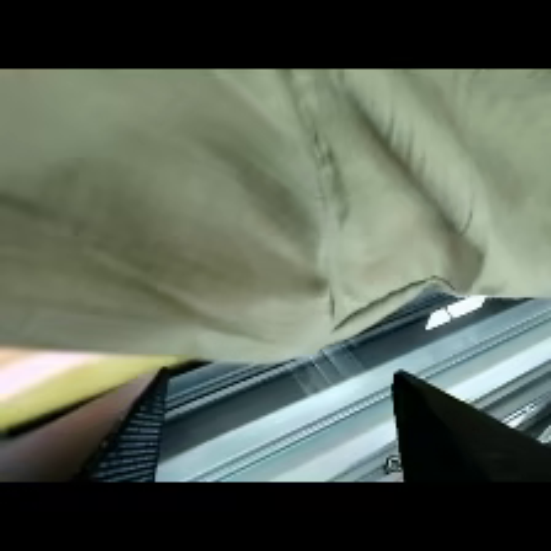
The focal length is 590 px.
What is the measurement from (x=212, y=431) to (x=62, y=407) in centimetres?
6.2

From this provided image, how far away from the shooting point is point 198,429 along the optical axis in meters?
0.227

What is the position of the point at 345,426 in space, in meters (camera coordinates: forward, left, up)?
(0.287, -0.040, -0.068)

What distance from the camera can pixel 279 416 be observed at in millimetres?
251

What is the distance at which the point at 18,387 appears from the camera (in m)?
0.179

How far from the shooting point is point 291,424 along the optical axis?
0.851ft

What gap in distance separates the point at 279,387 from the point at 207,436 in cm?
3.5

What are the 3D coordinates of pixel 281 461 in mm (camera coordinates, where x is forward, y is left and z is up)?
(273, -8, -80)

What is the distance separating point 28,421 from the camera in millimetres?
188

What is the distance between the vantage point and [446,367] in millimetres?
311

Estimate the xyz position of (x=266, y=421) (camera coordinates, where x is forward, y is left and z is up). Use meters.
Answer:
(0.248, -0.001, -0.056)

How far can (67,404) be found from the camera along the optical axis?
193mm

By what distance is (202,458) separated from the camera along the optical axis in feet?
0.776

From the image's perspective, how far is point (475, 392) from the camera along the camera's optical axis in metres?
0.360
